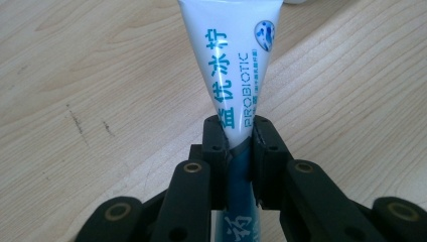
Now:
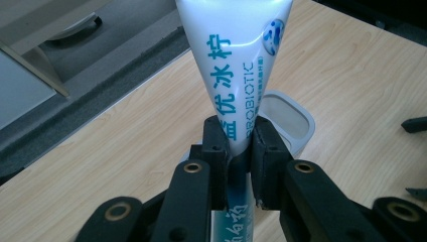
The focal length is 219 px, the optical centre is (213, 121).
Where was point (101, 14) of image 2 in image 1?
out of view
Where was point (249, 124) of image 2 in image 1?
moved
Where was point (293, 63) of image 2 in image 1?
out of view
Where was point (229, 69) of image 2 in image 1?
moved
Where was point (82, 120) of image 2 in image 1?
out of view
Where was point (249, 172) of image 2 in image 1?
moved
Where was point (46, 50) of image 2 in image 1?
out of view
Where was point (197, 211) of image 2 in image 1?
on the gripper
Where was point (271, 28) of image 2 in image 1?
moved
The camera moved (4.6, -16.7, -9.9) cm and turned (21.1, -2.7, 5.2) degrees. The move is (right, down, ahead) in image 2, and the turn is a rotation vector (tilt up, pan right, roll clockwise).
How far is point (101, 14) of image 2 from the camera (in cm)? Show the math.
Match in image 1: out of view, so can't triangulate
Depth ≈ 173.0 cm
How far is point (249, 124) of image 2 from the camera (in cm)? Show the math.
Match in image 1: it moved, so can't triangulate
Depth ≈ 8.7 cm
